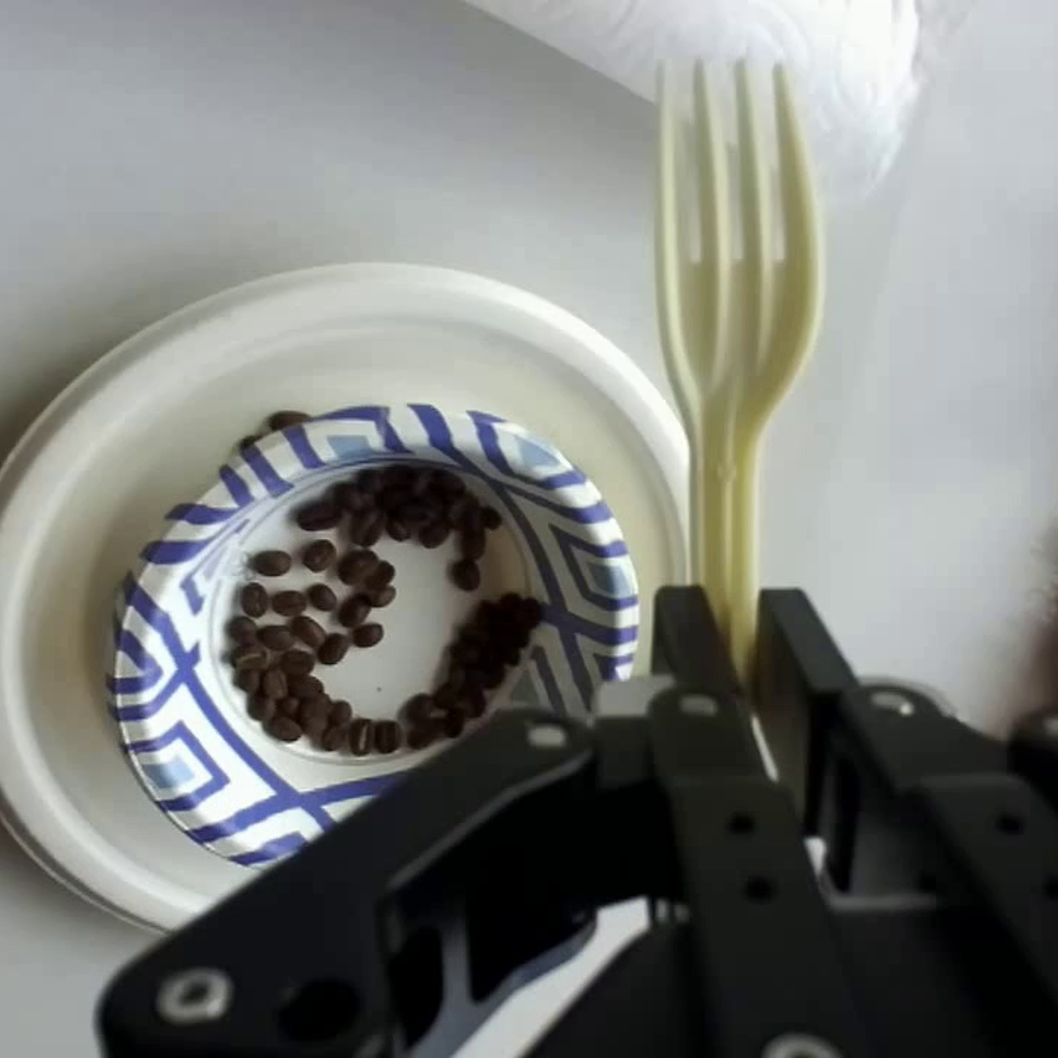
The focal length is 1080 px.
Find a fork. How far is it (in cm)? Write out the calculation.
Position in the image: (726, 419)
Edges: (667, 370), (800, 370)
Apparent size = 800 − 667 = 133 px
Actual size ≈ 2.1 cm
Distance from the camera = focal length × actual size ÷ apparent size = 1080 × 2.1 ÷ 133 = 17.1 cm
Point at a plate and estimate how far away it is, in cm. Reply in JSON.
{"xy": [22, 631], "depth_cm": 27.7}
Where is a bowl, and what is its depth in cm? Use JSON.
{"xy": [578, 570], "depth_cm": 32.2}
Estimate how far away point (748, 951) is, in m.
0.08
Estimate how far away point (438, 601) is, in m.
0.34
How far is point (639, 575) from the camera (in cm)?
34.8
